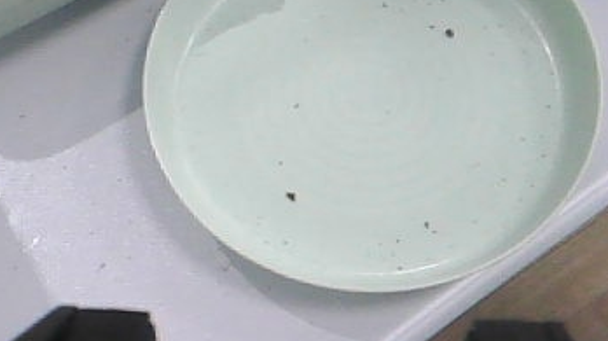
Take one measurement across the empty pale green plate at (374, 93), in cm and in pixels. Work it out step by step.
True span ≈ 18.4 cm
Opposite edges: (144, 92), (600, 92)
Apparent span = 600 - 144 = 456 px
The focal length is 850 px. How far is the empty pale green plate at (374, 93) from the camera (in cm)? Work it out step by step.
Depth = focal length * true span / apparent span = 850 * 18.4 / 456 = 34.3 cm
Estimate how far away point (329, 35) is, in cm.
37.5
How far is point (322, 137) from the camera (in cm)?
35.6
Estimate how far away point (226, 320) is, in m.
0.330
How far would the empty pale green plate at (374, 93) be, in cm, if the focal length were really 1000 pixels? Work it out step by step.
Depth = focal length * true span / apparent span = 1000 * 18.4 / 456 = 40.4 cm
